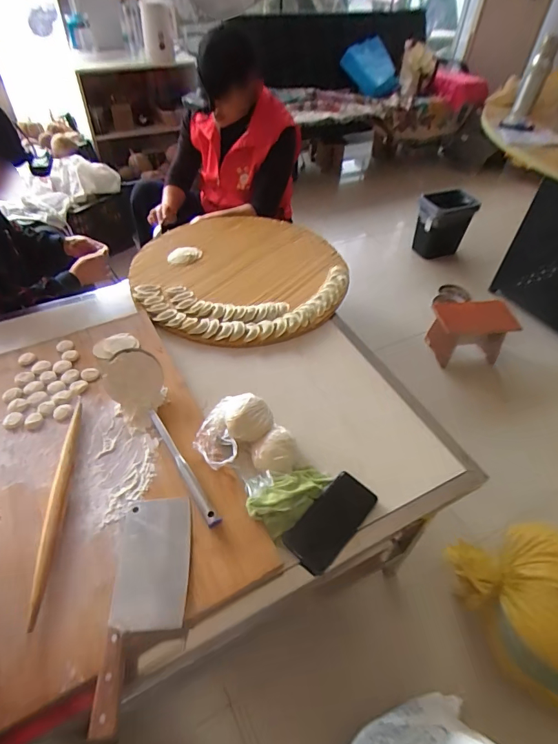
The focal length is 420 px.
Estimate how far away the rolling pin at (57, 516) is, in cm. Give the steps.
Edge pixels: (79, 400), (28, 632)
Physical span ≈ 38.5 cm
Apparent span = √((79 - 28)² + (632 - 400)²) = 238 px
Depth = focal length · physical span / apparent span = 420 · 38.5 / 238 = 67.9 cm
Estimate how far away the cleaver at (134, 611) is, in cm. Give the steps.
Edge pixels: (147, 500), (111, 739)
Physical span ≈ 33.8 cm
Apparent span = √((147 - 111)² + (739 - 500)²) = 242 px
Depth = focal length · physical span / apparent span = 420 · 33.8 / 242 = 58.7 cm
